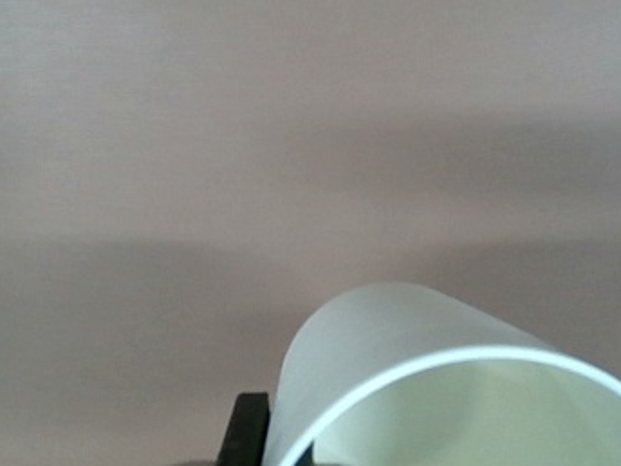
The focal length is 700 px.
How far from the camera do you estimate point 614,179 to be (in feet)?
0.91

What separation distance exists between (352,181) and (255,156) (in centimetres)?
3.9

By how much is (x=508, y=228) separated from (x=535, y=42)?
2.87 inches

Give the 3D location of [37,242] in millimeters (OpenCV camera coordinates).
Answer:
(-105, 4, 270)

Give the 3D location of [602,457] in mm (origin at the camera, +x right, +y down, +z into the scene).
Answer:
(63, 48, 151)

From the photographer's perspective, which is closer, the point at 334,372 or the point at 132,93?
the point at 334,372

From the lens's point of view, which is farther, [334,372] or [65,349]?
[65,349]

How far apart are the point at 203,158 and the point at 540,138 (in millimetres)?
131

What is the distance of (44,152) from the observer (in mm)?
264

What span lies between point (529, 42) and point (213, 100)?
0.403 ft

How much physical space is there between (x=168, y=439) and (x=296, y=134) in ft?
0.44

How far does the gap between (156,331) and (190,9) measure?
125 mm

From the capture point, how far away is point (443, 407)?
197 millimetres

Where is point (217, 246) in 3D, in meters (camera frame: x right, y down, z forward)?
(-0.036, 0.005, 0.274)

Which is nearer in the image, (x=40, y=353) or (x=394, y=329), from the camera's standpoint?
(x=394, y=329)

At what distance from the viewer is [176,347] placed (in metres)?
0.28

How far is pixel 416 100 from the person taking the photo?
266mm

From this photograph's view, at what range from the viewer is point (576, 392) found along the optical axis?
0.16 m

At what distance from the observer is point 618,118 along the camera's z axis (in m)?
0.27

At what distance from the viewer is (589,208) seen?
27.8 centimetres

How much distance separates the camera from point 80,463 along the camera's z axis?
0.29 m

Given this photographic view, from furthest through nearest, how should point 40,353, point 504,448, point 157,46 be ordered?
point 40,353 > point 157,46 > point 504,448

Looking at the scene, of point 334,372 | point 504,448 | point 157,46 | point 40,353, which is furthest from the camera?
point 40,353
